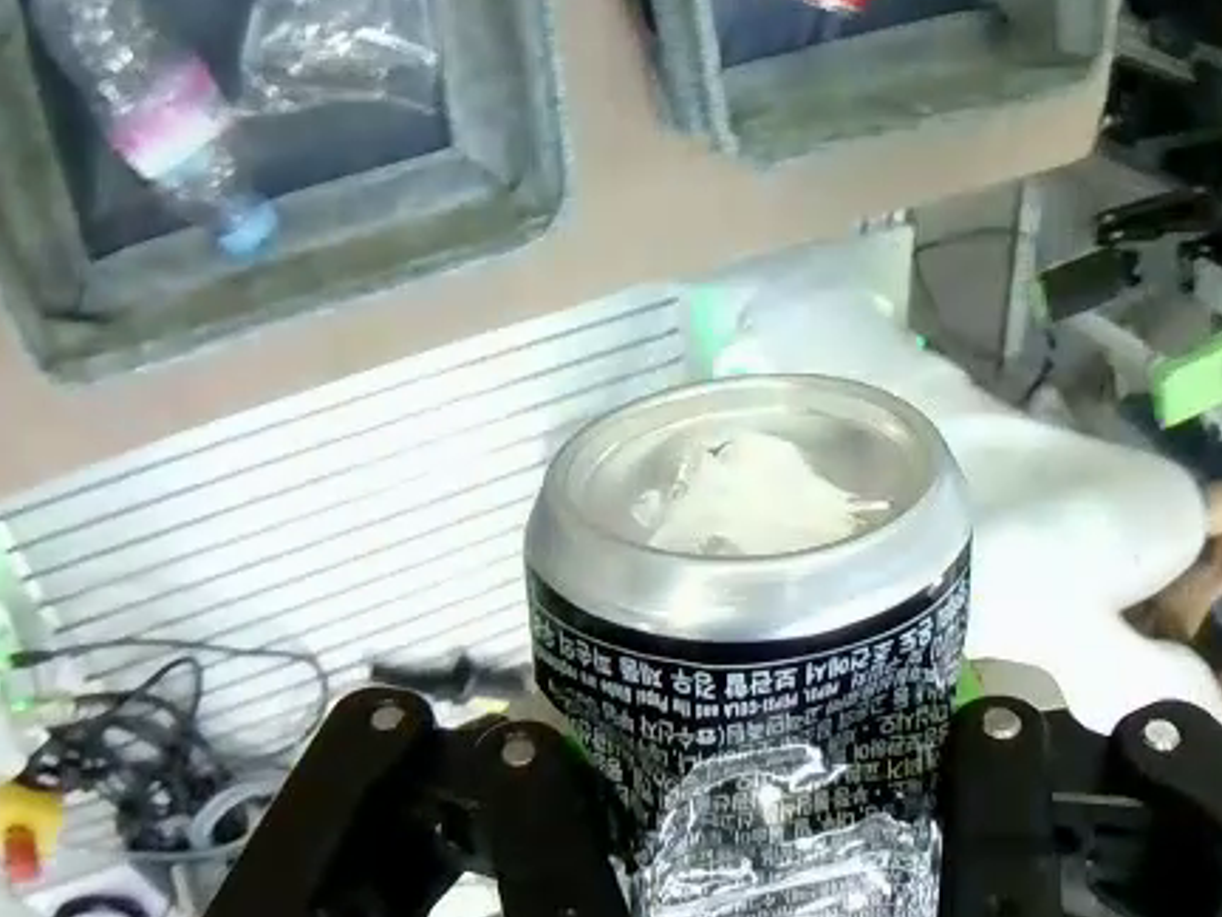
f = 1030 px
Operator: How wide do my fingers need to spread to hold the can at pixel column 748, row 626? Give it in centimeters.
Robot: 4.8 centimeters
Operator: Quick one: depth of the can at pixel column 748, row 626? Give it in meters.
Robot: 0.095 meters
